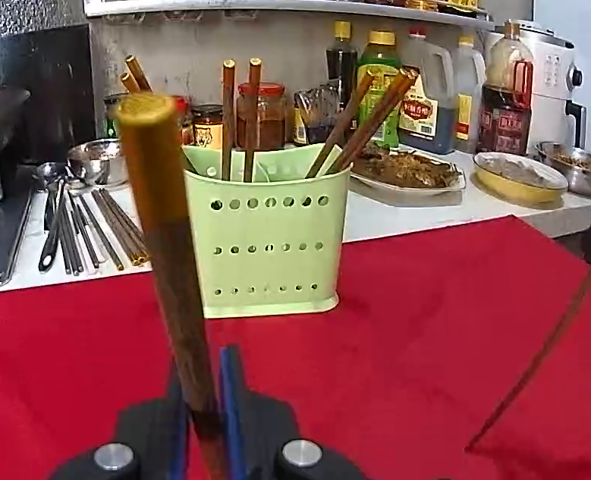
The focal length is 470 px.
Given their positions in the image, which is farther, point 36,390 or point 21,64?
point 21,64

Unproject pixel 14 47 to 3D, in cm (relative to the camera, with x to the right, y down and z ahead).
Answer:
(-47.0, -34.6, 65.5)

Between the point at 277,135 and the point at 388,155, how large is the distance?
0.207m

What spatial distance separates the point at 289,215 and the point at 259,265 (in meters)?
0.051

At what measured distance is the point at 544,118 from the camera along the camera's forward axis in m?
0.909

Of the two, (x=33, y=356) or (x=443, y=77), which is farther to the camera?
(x=443, y=77)

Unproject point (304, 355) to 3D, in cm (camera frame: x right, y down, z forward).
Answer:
(0.9, 9.3, 37.2)

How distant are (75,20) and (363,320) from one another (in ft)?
2.234

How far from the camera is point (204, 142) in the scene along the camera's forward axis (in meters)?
0.823

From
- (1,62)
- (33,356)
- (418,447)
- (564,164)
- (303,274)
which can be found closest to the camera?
(418,447)

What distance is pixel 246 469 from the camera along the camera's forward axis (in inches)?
3.00

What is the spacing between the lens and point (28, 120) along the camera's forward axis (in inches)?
28.39

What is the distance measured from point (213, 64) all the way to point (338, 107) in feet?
0.829

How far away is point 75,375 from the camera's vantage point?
1.054 ft

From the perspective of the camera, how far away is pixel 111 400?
0.305 m

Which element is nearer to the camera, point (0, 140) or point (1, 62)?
point (0, 140)

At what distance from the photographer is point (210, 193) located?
357mm

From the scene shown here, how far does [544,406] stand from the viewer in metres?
0.326

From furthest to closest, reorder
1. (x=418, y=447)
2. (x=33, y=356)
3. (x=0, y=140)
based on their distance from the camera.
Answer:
1. (x=0, y=140)
2. (x=33, y=356)
3. (x=418, y=447)

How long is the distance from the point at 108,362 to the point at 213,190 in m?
0.160

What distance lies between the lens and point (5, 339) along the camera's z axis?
0.345 metres

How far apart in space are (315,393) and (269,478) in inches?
10.61

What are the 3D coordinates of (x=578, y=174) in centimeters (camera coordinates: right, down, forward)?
(56.7, -12.8, 79.8)
